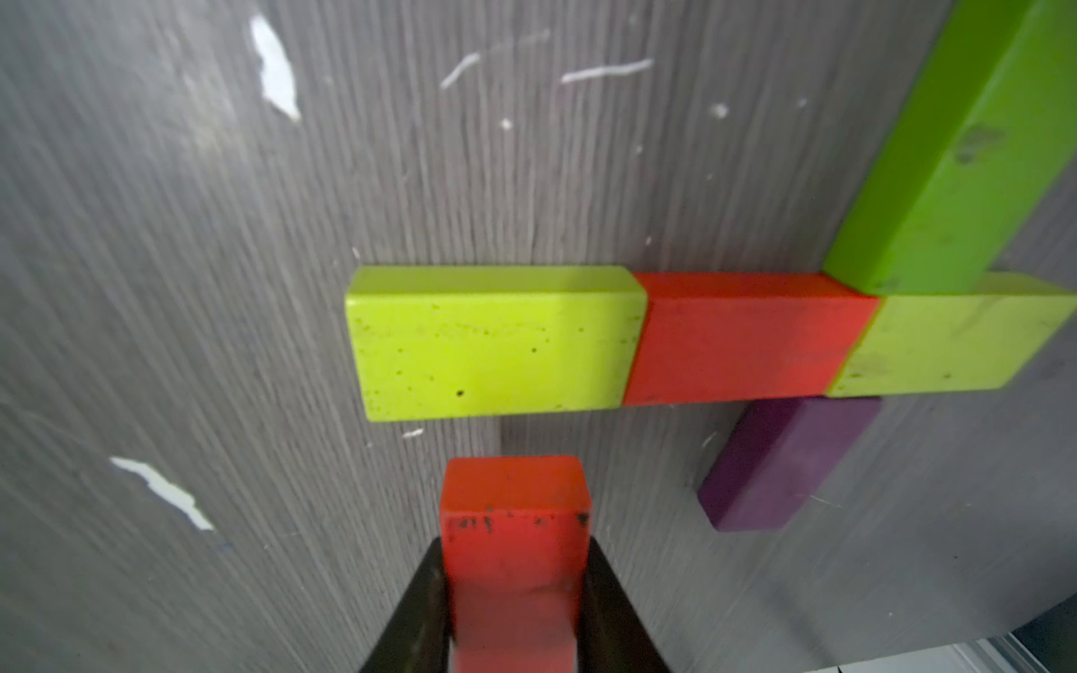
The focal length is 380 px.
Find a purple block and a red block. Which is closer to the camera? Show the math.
Purple block: pixel (786, 466), depth ≈ 11.2 cm
Red block: pixel (512, 506), depth ≈ 6.8 cm
Compare the depths: 6.8 < 11.2
Closer to the camera: red block
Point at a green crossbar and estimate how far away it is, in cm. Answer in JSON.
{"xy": [955, 168], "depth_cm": 7.0}
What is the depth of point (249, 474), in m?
0.104
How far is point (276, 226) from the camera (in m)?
0.073
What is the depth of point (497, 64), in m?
0.064
